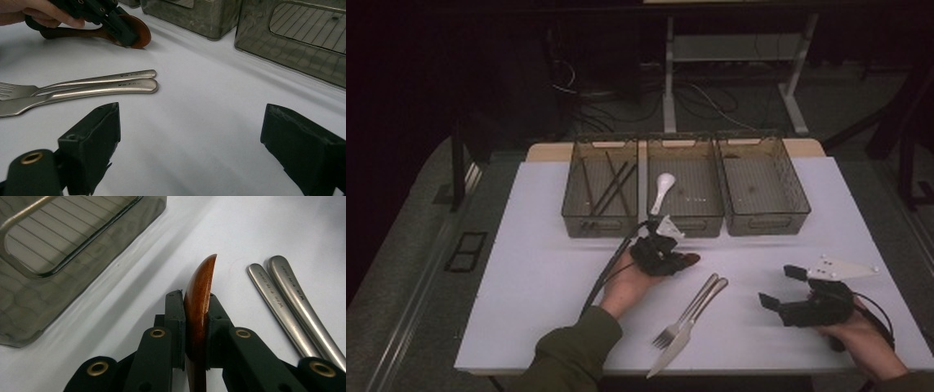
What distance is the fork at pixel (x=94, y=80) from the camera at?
192 mm
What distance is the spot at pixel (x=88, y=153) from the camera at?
62 mm
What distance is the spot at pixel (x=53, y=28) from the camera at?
262 mm
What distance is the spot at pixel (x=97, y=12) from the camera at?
199 mm
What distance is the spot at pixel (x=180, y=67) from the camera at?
196 mm
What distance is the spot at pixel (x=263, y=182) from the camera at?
116 mm
